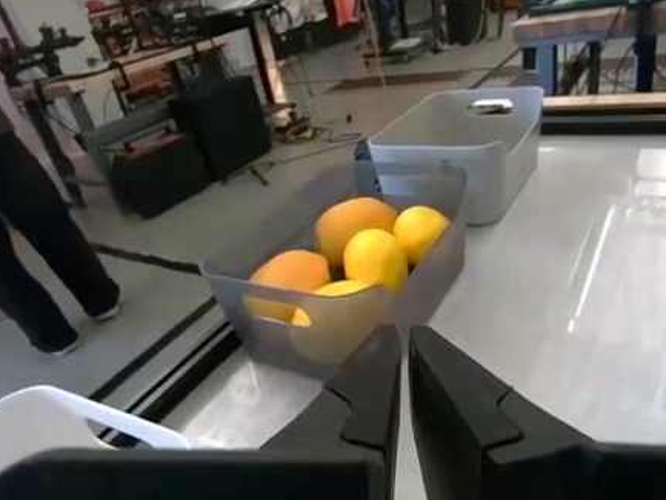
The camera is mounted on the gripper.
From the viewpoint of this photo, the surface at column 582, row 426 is 25.8 cm away.
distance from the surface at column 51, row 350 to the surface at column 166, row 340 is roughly 52.1 cm
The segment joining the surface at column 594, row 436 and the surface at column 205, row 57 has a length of 390.7 cm.
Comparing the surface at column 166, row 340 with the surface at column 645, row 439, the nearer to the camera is the surface at column 645, row 439.
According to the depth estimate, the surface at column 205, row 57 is 370.3 cm from the camera.
